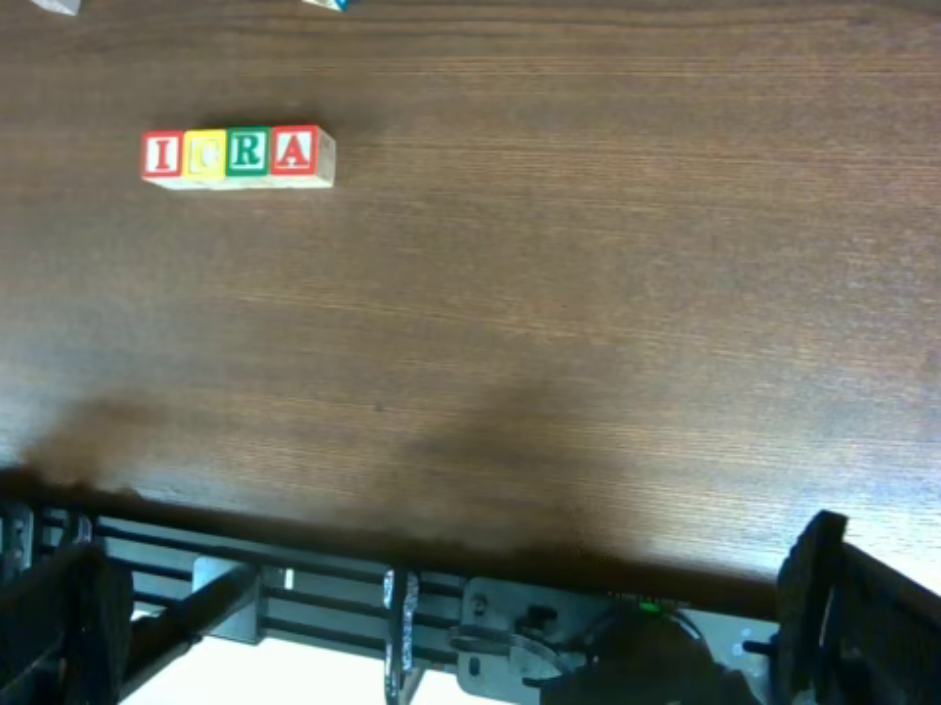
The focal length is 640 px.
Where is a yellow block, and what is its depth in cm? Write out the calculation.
Pixel: (202, 140)
Endpoints: (204, 130), (204, 185)
Apparent span = 185 − 130 = 55 px
Physical span ≈ 3.4 cm
Depth = focal length × physical span ÷ apparent span = 640 × 3.4 ÷ 55 = 39.6 cm
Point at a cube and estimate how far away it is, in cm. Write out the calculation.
Pixel: (163, 143)
Endpoints: (166, 132), (166, 187)
Apparent span = 187 − 132 = 55 px
Physical span ≈ 3.4 cm
Depth = focal length × physical span ÷ apparent span = 640 × 3.4 ÷ 55 = 39.6 cm
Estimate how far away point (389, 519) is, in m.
0.400
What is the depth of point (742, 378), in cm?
35.0
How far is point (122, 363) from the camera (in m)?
0.444
